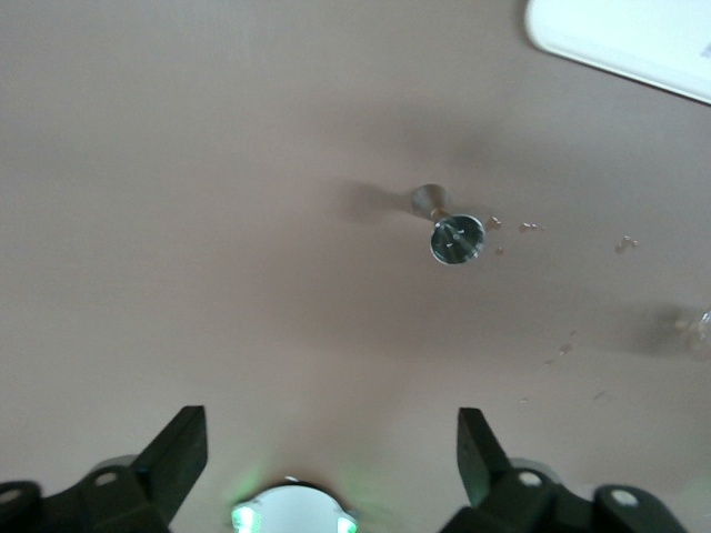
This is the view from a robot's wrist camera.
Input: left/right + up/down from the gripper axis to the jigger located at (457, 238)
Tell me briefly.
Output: You'd move 9.4 centimeters to the right and 7.2 centimeters up.
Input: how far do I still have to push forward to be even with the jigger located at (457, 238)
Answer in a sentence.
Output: Ignoring sideways offset, the jigger located at (457, 238) is ahead of the fingertips along the gripper's axis by 21.2 centimeters.
